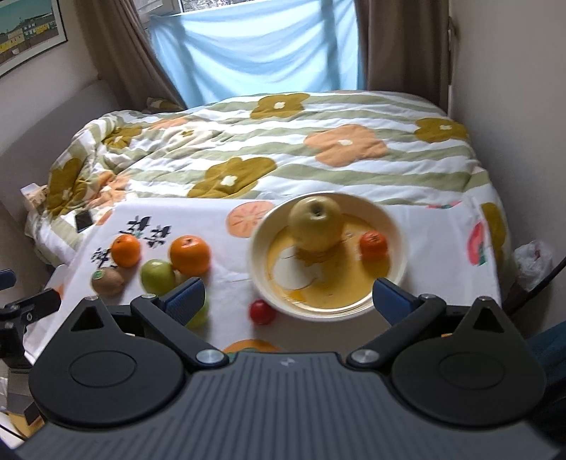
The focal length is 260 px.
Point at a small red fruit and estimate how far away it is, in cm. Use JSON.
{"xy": [261, 311], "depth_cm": 28.0}
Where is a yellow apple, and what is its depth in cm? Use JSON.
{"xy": [316, 222], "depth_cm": 31.3}
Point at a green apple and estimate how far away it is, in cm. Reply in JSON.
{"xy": [158, 276], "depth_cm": 31.1}
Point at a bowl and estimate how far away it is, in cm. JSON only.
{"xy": [261, 247], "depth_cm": 35.0}
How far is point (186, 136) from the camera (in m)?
1.10
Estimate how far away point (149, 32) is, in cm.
125.8
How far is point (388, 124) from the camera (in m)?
0.93
